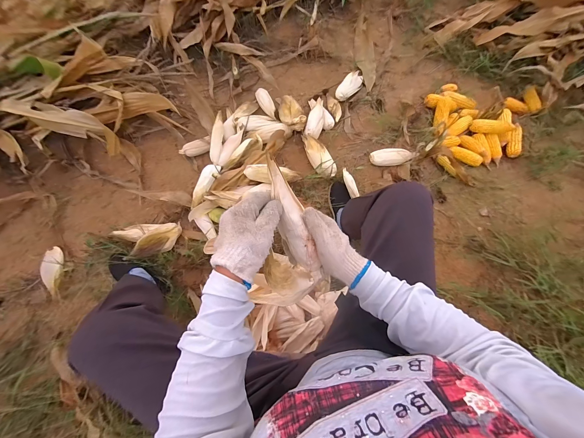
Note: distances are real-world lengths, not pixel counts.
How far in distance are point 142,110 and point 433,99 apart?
1.23 m

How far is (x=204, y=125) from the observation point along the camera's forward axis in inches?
41.86

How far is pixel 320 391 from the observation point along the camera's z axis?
0.29m

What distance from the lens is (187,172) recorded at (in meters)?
1.03

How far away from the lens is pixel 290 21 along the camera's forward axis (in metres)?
1.34

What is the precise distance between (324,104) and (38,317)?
1.32m

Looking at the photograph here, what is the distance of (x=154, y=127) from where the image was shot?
1.12m

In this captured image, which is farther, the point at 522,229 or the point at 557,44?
the point at 557,44

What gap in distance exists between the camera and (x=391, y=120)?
1119 mm

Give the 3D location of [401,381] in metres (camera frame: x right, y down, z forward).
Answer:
(0.118, 0.175, 0.274)

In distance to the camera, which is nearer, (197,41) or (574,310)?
(574,310)

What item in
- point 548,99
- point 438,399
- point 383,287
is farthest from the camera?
point 548,99

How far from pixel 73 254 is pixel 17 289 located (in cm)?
16.3

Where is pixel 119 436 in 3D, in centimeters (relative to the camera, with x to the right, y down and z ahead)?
(-42.9, 54.1, 63.0)

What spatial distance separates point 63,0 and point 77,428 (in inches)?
60.01

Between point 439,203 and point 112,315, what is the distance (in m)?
1.08

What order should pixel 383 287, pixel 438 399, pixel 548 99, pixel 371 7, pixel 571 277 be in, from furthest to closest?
pixel 371 7 > pixel 548 99 > pixel 571 277 > pixel 383 287 > pixel 438 399

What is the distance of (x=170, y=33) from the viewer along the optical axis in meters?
1.13

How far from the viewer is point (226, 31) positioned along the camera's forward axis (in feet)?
3.96

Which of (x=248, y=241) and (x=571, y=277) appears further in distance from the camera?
(x=571, y=277)

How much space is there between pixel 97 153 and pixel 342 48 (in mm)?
1256

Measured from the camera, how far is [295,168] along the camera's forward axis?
1.07m

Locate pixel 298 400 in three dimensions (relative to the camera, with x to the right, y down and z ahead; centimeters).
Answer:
(0.7, 20.5, 28.8)
